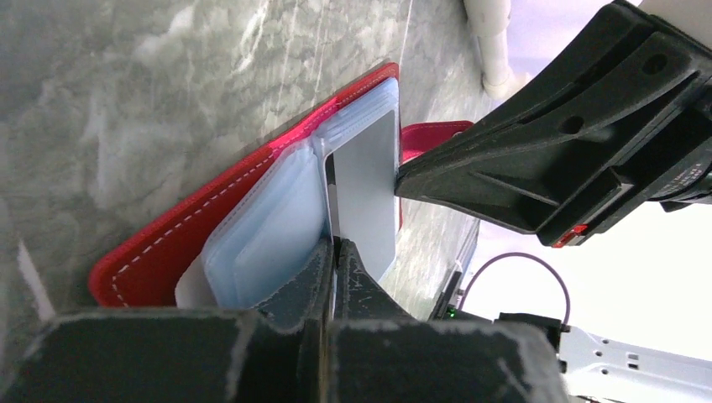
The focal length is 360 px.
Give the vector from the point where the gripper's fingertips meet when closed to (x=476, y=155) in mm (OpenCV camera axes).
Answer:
(61, -39, 14)

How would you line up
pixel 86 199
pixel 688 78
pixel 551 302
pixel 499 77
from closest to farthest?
pixel 86 199
pixel 688 78
pixel 499 77
pixel 551 302

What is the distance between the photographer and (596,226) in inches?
6.92

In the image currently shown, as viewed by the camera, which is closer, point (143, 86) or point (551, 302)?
point (143, 86)

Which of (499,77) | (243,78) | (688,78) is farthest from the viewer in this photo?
(499,77)

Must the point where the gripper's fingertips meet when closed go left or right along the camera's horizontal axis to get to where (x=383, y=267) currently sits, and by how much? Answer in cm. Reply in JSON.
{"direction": "right", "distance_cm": 2.1}

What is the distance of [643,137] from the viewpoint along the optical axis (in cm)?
14.8

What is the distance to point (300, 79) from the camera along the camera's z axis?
0.12m

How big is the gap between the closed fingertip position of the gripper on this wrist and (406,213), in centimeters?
12.3

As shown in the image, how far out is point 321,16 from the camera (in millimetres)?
124

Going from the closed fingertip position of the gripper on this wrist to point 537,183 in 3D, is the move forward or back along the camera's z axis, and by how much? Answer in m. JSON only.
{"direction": "forward", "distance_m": 0.029}

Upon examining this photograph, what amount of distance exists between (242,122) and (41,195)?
50mm

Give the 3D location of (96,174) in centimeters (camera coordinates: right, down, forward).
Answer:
(-5.0, -0.6, 7.0)

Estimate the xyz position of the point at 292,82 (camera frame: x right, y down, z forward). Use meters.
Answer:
(-0.020, -0.039, 0.118)

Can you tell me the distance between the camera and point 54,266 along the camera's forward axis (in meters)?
0.07

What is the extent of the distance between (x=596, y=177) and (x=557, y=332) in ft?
1.04

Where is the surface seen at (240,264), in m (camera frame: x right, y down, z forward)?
(-0.031, 0.016, 0.097)

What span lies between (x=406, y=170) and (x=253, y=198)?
91 millimetres

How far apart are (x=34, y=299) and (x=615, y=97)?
18.6cm

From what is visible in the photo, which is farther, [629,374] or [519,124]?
[629,374]

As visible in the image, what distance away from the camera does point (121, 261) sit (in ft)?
0.25

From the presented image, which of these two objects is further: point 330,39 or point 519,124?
point 519,124

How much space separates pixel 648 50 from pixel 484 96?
35.0 cm

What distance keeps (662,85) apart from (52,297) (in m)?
0.19

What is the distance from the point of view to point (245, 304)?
0.329 ft

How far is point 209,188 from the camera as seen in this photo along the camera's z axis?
0.09m

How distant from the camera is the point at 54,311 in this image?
2.69 inches
